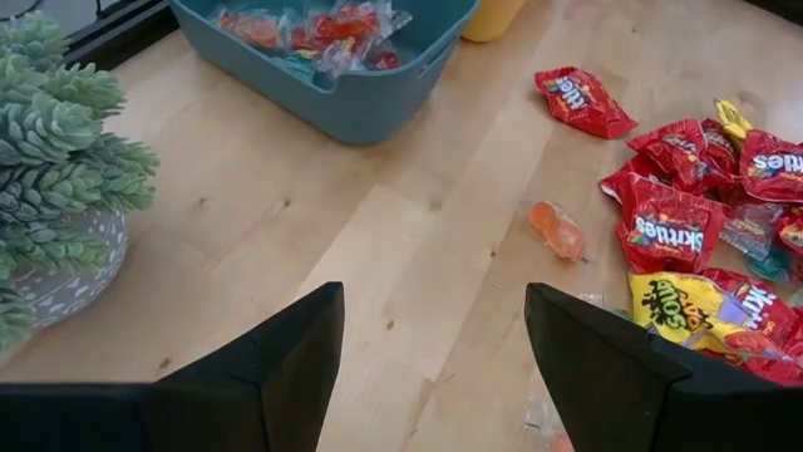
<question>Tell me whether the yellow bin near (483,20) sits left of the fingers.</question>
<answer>no</answer>
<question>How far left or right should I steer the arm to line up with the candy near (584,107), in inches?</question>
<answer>5.5 inches right</answer>
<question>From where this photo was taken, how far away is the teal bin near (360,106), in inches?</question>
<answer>9.7 inches</answer>
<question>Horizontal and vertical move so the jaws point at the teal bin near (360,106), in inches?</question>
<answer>1.5 inches left, 1.6 inches up</answer>
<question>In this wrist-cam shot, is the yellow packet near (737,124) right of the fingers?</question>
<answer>yes</answer>
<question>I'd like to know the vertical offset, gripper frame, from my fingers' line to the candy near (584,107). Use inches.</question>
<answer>1.4 inches up</answer>
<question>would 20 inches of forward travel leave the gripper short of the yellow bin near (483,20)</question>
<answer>no</answer>
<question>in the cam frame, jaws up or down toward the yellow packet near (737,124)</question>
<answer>up</answer>
